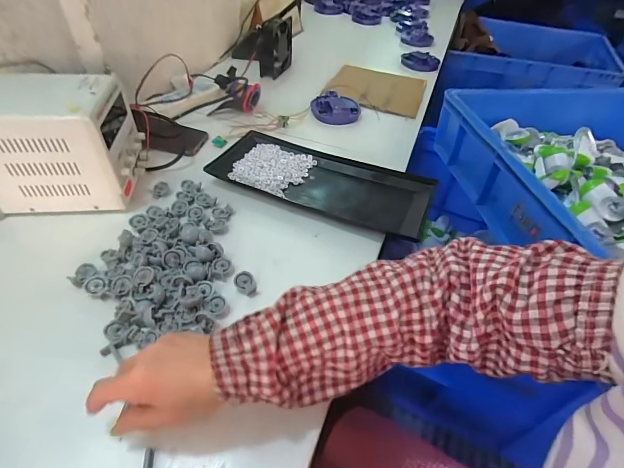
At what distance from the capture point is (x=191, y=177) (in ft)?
1.938

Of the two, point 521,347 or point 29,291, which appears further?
point 29,291

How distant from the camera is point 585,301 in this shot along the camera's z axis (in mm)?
242

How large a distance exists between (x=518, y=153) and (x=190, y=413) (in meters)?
0.629

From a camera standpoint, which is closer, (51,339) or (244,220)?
(51,339)

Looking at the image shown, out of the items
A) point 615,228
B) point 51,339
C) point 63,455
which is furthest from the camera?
point 615,228

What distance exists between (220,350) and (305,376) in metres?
0.077

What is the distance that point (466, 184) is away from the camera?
0.742 m

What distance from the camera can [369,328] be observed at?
0.998ft

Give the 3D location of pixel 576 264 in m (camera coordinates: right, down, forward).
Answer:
(0.190, 0.022, 0.262)

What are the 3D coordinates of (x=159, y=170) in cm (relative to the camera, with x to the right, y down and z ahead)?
(-25.2, -10.5, 60.4)

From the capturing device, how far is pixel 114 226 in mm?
516

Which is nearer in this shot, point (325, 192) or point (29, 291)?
point (29, 291)

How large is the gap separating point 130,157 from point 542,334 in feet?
1.752

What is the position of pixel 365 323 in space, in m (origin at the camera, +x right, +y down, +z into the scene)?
(0.045, 0.075, 0.305)

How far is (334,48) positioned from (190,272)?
1155mm

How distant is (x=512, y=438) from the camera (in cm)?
62.9

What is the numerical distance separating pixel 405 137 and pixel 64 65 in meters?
0.637

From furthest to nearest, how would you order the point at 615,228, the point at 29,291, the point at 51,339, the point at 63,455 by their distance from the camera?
the point at 615,228
the point at 29,291
the point at 51,339
the point at 63,455

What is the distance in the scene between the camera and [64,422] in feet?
1.113

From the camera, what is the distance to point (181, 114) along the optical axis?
0.707 metres

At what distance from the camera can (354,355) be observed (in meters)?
0.302

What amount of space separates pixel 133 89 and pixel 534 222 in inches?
29.28
